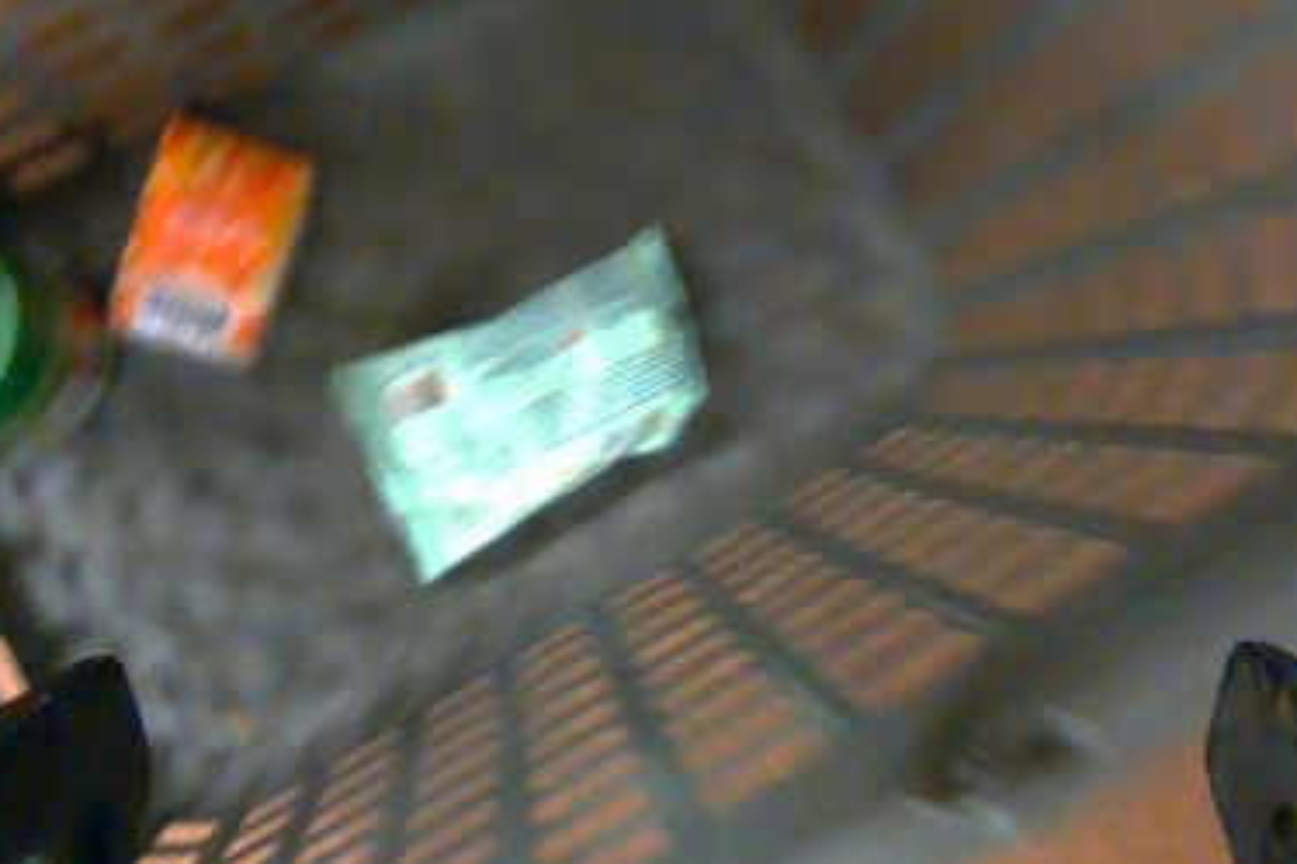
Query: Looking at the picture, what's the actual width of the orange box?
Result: 53 millimetres
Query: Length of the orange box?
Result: 77 millimetres
